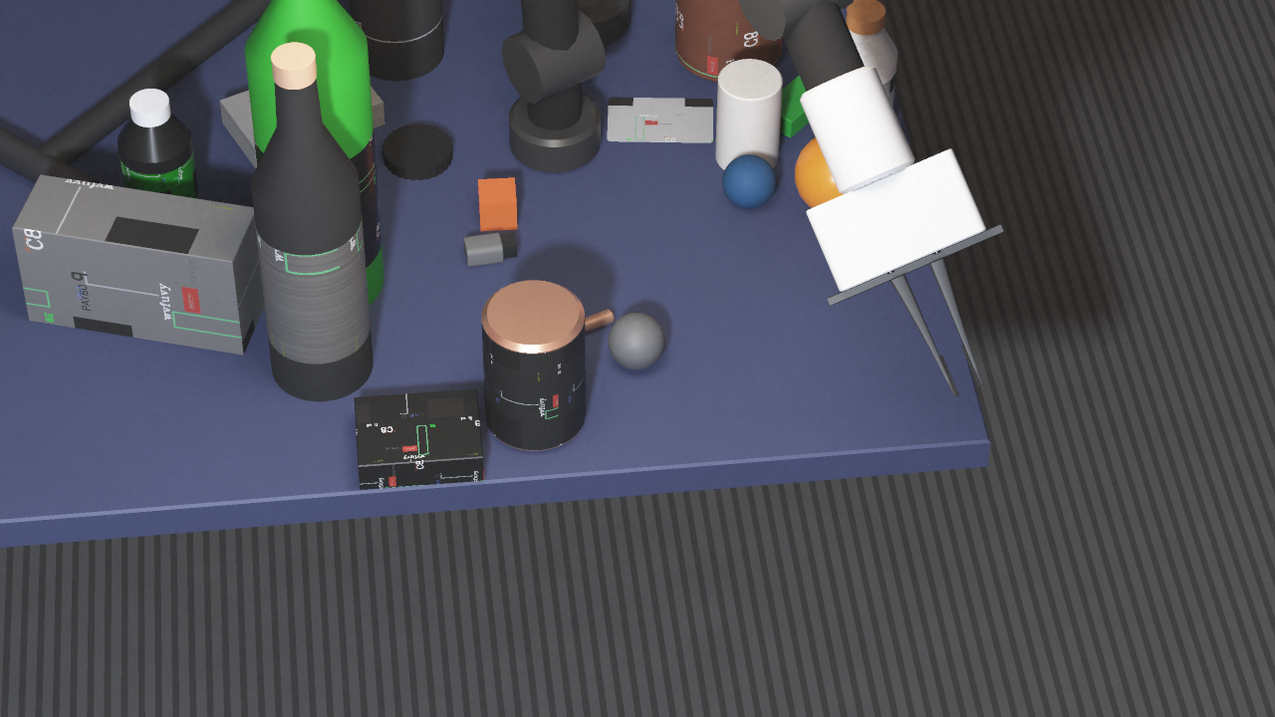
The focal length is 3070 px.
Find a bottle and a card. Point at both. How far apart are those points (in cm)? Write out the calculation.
Bottle: at (156, 147), depth ≈ 233.6 cm
Card: at (660, 119), depth ≈ 250.5 cm
Offset in the image plane ≈ 38.6 cm
Depth offset = 250.5 − 233.6 = 16.9 cm
Distance = √(offset in the image plane² + depth offset²) = √(38.6² + 16.9²) = 42.1 cm
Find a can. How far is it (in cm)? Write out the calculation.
Pixel: (534, 364)
Edges: (531, 280), (538, 450)
Size in the image = √((538 − 531)² + (450 − 280)²) = 170 px
Physical size ≈ 12.6 cm
Depth = focal length × physical size / size in the image = 3070 × 12.6 / 170 = 227.5 cm
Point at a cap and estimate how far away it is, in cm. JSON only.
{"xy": [417, 151], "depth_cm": 246.0}
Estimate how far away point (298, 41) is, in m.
2.165
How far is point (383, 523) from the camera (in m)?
3.053
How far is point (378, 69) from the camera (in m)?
2.533
